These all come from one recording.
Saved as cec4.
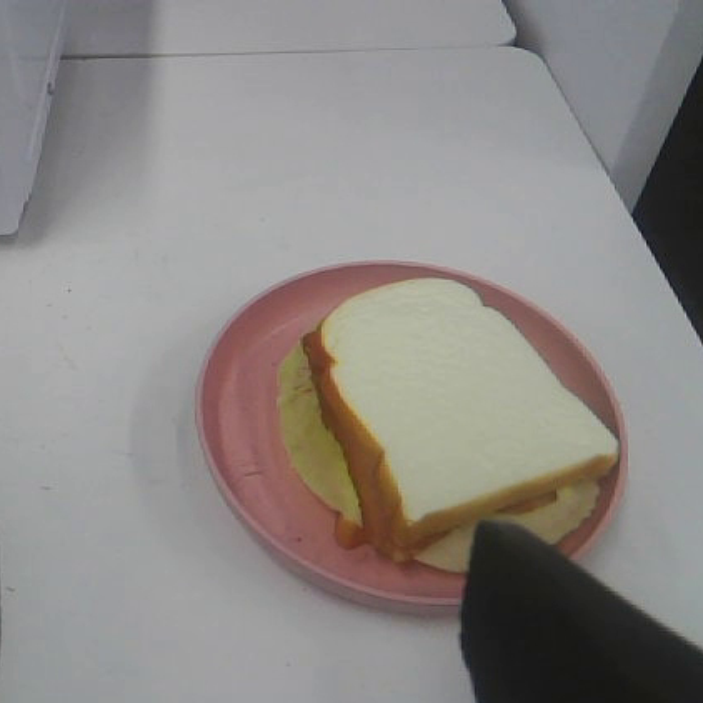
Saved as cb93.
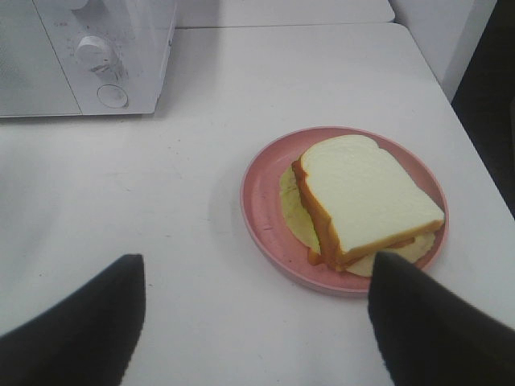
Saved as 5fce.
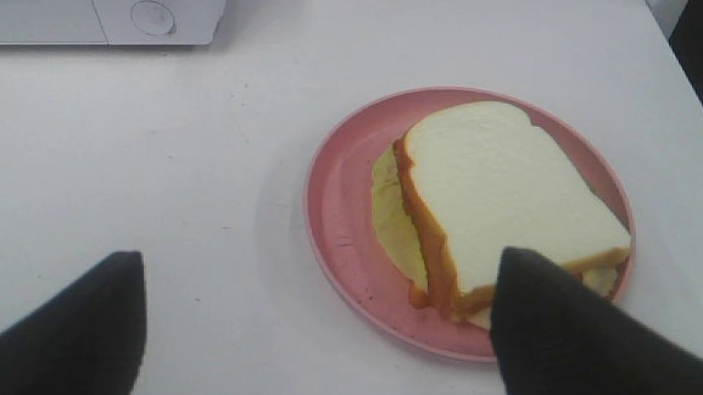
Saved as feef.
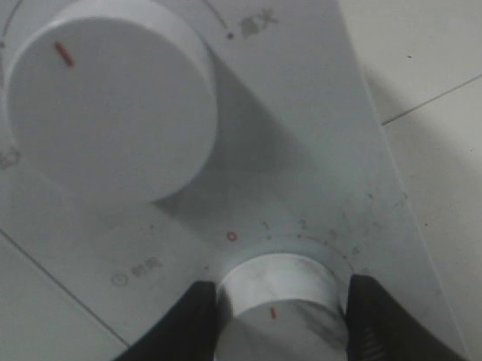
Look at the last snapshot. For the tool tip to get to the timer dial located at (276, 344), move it 0.0 inches left, 0.1 inches down and 0.4 inches back.
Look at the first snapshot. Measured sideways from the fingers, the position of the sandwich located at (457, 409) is 4.4 inches right.
